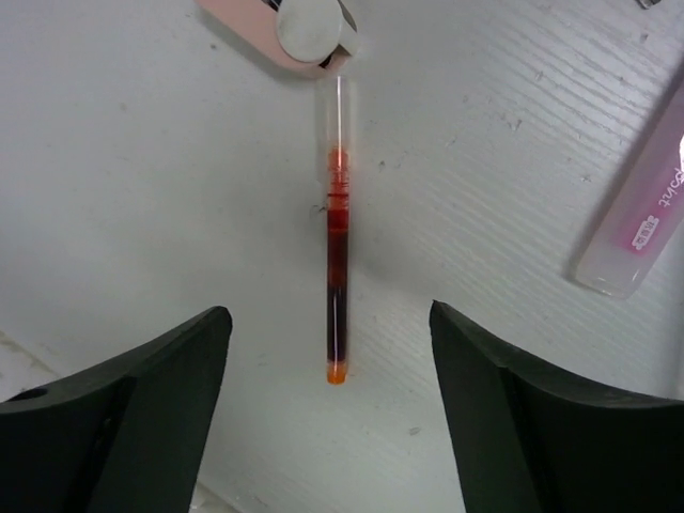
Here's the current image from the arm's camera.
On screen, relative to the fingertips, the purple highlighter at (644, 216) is higher.
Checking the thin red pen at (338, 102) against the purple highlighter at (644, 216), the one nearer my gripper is the thin red pen.
